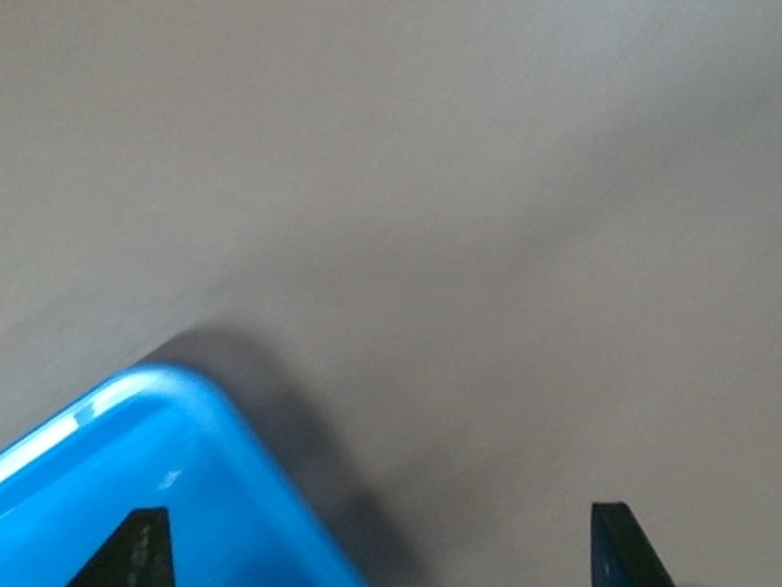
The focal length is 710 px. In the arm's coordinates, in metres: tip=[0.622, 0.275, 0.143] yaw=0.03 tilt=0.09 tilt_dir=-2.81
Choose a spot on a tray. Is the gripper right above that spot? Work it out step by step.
Tray: at (57, 532)
Going straight down, the gripper lands at: (429, 349)
Error right in the picture: about -0.172 m
Error up in the picture: about -0.088 m
Picture right, in the arm's axes = (cos(yaw), sin(yaw)) = (cos(0.03), sin(0.03)) = (1.000, 0.030)
Picture up, in the arm's axes = (-sin(yaw), cos(yaw)) = (-0.030, 1.000)
Move = error right * picture right + error up * picture up = -0.172 * (1.000, 0.030) + (-0.088) * (-0.030, 1.000) = (-0.169, -0.093) m
New position = tip + move = (0.622, 0.275) + (-0.169, -0.093) = (0.453, 0.182) m
Distance to move = sqrt((-0.169)^2 + (-0.093)^2) = 0.193 m
Lined up (within 0.02 m)? 0.193 >= 0.02, so no
